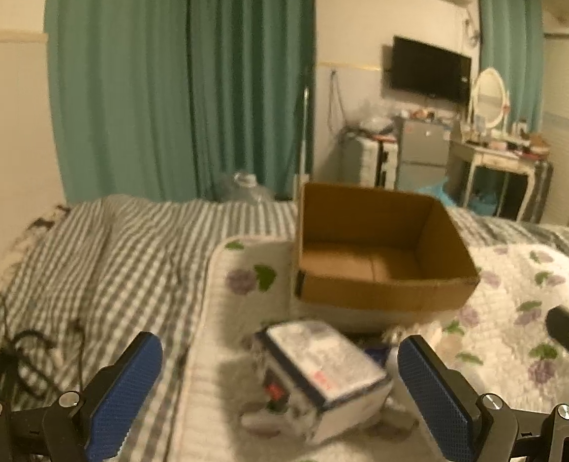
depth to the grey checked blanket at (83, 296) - 387 mm
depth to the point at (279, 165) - 2301 mm
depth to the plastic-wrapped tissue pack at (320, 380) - 210 mm
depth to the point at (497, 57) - 1810 mm
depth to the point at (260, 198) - 1683 mm
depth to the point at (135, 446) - 188 mm
